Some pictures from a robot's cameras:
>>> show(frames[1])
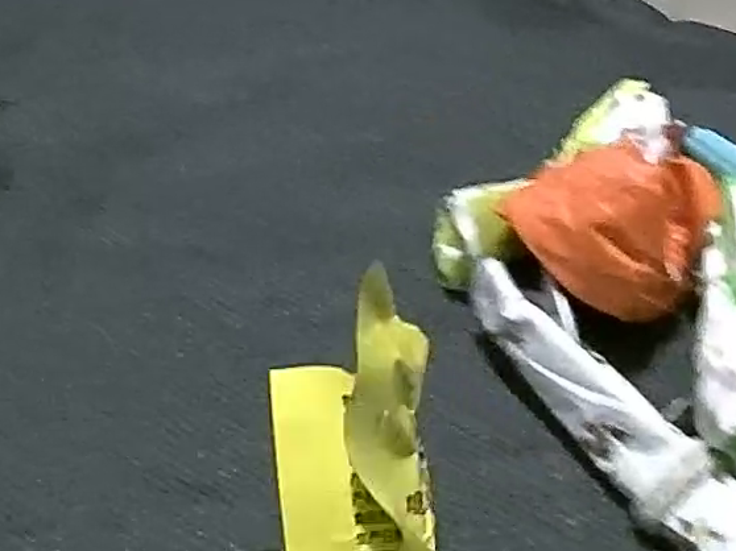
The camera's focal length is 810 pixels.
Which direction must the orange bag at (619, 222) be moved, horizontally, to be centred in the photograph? Left.
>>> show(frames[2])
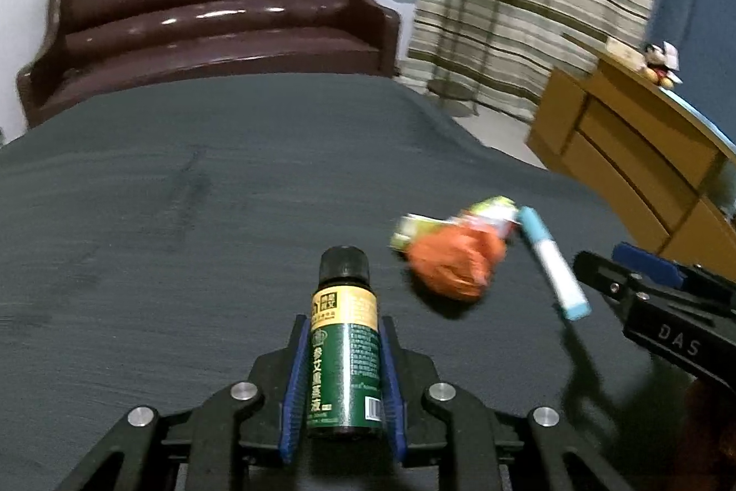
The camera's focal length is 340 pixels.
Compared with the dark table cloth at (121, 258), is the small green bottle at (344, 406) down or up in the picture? Down.
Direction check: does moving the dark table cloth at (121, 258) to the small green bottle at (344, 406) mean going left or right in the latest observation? Right.
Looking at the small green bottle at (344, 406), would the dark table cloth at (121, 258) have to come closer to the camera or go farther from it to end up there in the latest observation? Closer.
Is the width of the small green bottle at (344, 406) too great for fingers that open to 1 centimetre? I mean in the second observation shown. Yep.
